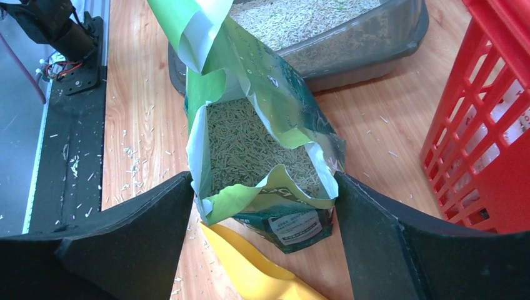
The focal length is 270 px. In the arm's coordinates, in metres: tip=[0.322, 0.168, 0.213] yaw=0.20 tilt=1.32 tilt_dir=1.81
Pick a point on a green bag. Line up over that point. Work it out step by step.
Green bag: pixel (265, 149)
Where the gripper would land: (284, 232)
Error right in the picture ≈ 0.008 m, after correcting for the viewing angle (in raw pixels, the point is left of the landing spot)
Error up in the picture ≈ 0.018 m
Picture right, in the arm's axes = (cos(yaw), sin(yaw)) = (cos(0.20), sin(0.20)) = (0.980, 0.199)
Picture up, in the arm's axes = (-sin(yaw), cos(yaw)) = (-0.199, 0.980)
Move = error right × picture right + error up × picture up = 0.008 × (0.980, 0.199) + 0.018 × (-0.199, 0.980) = (0.004, 0.019) m
New position = tip + move = (0.322, 0.168) + (0.004, 0.019) = (0.326, 0.187) m
Distance to move = √(0.004² + 0.019²) = 0.019 m
Lined up to begin with (within 0.02 m)? 0.019 < 0.02, so yes
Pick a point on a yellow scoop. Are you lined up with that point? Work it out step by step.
Yellow scoop: pixel (264, 281)
Where the gripper would land: (284, 232)
Error right in the picture ≈ -0.017 m
Error up in the picture ≈ -0.054 m
Picture right, in the arm's axes = (cos(yaw), sin(yaw)) = (cos(0.20), sin(0.20)) = (0.980, 0.199)
Picture up, in the arm's axes = (-sin(yaw), cos(yaw)) = (-0.199, 0.980)
Move = error right × picture right + error up × picture up = -0.017 × (0.980, 0.199) + (-0.054) × (-0.199, 0.980) = (-0.006, -0.056) m
New position = tip + move = (0.322, 0.168) + (-0.006, -0.056) = (0.316, 0.112) m
Distance to move = √((-0.006)² + (-0.056)²) = 0.056 m
Lined up (within 0.02 m)? 0.056 ≥ 0.02, so no
